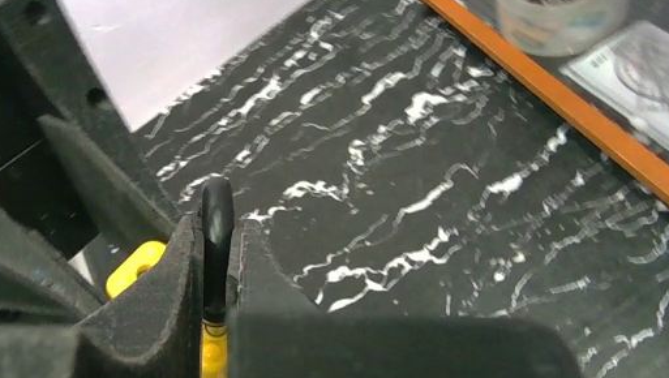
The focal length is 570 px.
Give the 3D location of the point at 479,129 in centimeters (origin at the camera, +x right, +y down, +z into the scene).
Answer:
(13.0, -5.5, 54.3)

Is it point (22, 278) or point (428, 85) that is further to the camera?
point (428, 85)

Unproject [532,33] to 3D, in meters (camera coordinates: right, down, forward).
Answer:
(0.176, -0.142, 0.535)

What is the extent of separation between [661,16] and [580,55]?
0.07 m

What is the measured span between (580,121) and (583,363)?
18.9 cm

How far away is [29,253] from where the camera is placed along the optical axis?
147 millimetres

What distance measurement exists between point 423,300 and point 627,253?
150 mm

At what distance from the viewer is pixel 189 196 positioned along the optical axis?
61.5 centimetres

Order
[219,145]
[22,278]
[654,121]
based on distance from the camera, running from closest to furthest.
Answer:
[22,278]
[654,121]
[219,145]

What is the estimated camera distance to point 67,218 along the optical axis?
196 millimetres

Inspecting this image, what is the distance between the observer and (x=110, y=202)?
180 mm

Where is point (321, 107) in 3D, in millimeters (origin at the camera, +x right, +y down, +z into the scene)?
(-17, -90, 624)

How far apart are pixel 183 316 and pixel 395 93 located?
537 millimetres

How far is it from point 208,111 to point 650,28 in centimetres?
45.8

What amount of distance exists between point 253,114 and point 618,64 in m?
0.36

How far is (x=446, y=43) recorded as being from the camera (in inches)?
24.22

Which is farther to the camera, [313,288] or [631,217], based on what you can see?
[313,288]

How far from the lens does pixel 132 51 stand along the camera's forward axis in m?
0.69

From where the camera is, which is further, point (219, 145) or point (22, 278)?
point (219, 145)

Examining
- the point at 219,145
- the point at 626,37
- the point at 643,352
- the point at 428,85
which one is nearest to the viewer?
the point at 643,352

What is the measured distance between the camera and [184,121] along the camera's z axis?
68.9 centimetres

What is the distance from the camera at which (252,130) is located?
0.64 meters

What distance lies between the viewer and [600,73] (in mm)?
512
